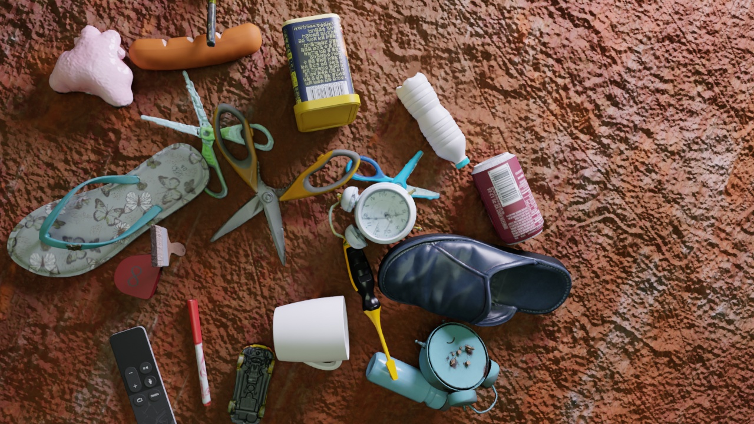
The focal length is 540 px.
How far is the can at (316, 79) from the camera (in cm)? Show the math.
Edges: (309, 16), (329, 128)
True size across the line of sight ≈ 13.9 cm
Size in pixels = √((329 − 309)² + (128 − 16)²) = 114 px
Depth = focal length × true size / size in pixels = 540 × 13.9 / 114 = 65.8 cm
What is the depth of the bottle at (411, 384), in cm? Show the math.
Edges: (368, 363), (446, 398)
True size across the line of sight ≈ 11.5 cm
Size in pixels = √((446 − 368)² + (398 − 363)²) = 85 px
Depth = focal length × true size / size in pixels = 540 × 11.5 / 85 = 73.1 cm
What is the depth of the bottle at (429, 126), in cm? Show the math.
Edges: (406, 79), (464, 166)
True size across the line of sight ≈ 14.0 cm
Size in pixels = √((464 − 406)² + (166 − 79)²) = 105 px
Depth = focal length × true size / size in pixels = 540 × 14.0 / 105 = 72.0 cm
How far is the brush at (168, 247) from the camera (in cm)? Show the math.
Edges: (159, 225), (159, 267)
True size across the line of sight ≈ 4.9 cm
Size in pixels = 267 − 225 = 42 px
Depth = focal length × true size / size in pixels = 540 × 4.9 / 42 = 63.0 cm
